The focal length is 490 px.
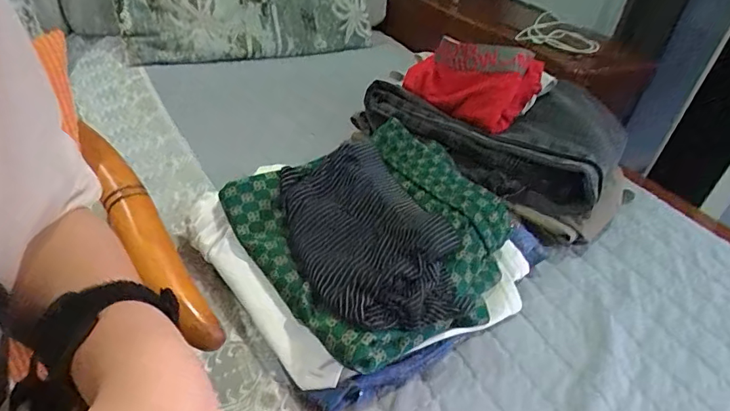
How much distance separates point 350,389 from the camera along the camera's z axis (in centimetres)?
42.4

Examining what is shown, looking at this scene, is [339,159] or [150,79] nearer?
[339,159]

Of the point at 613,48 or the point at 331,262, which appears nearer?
the point at 331,262

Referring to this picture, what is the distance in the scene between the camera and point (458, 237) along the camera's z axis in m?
0.497

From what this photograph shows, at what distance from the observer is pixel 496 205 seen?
51.6cm

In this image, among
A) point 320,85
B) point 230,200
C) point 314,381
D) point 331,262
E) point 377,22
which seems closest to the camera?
point 314,381

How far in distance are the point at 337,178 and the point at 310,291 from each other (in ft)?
0.517

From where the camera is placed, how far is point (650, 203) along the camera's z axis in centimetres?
76.5

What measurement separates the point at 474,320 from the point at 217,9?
0.813 meters

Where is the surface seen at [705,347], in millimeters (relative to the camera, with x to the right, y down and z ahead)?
(376, 157, 536)

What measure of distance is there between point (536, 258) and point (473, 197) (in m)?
0.126

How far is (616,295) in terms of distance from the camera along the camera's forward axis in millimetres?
576

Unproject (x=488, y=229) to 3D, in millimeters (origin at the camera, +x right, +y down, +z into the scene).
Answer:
(131, 25, 512)

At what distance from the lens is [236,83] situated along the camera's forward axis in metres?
0.901

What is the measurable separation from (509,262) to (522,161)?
15.6cm

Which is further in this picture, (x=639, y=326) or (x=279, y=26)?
(x=279, y=26)

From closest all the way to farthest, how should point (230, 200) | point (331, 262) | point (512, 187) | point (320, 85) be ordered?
point (331, 262) → point (230, 200) → point (512, 187) → point (320, 85)

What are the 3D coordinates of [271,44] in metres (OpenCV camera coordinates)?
(-0.208, -0.359, 1.080)

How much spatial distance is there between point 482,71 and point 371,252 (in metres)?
0.326

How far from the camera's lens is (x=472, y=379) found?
46.4cm

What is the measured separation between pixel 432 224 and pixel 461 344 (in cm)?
12.6

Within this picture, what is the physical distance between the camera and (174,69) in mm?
945

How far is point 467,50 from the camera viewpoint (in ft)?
2.255
